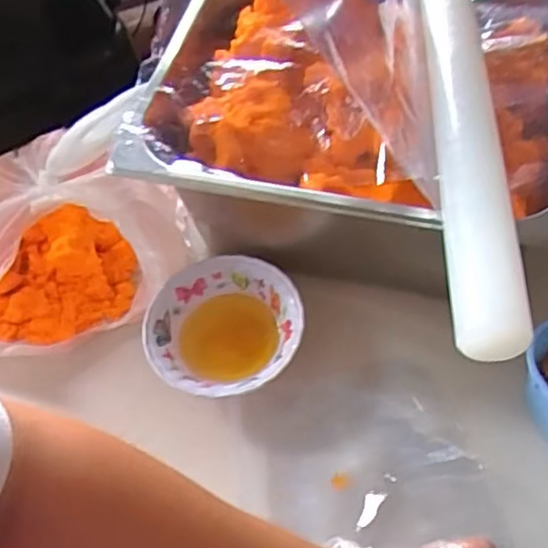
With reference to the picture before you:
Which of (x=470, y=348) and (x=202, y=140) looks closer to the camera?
(x=470, y=348)

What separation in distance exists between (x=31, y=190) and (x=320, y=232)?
24.2 cm

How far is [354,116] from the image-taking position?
446 mm

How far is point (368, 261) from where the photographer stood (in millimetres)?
526

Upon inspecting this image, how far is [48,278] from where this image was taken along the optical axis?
0.57 m

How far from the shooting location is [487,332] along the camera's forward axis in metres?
0.32

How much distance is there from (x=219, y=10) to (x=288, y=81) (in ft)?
0.33

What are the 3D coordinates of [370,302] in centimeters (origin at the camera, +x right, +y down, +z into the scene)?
(8.3, 2.4, 54.2)

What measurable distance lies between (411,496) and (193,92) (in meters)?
0.34

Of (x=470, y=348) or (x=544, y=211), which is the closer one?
(x=470, y=348)

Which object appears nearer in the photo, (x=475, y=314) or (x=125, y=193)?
(x=475, y=314)

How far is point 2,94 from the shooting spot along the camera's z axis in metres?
0.77

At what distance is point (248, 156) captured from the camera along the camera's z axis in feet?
1.56

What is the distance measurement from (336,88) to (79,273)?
25.9 centimetres

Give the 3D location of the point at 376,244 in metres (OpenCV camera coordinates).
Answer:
(0.082, -0.023, 0.510)

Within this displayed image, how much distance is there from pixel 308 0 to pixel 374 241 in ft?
0.62

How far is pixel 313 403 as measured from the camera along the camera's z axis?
0.47 meters

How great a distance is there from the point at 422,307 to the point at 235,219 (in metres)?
0.17

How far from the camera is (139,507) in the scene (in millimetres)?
300

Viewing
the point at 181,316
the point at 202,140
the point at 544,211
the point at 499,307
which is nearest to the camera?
the point at 499,307

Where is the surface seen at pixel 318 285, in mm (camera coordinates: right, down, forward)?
(39, 10, 553)

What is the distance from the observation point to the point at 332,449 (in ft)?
1.54

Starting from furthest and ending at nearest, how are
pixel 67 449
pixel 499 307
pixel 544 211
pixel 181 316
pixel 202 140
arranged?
pixel 181 316
pixel 202 140
pixel 544 211
pixel 499 307
pixel 67 449
